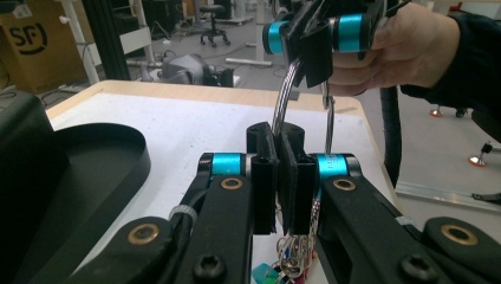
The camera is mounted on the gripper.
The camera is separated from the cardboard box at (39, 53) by one hundred ninety-four centimetres.
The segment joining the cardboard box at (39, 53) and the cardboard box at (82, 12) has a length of fifty-four centimetres.
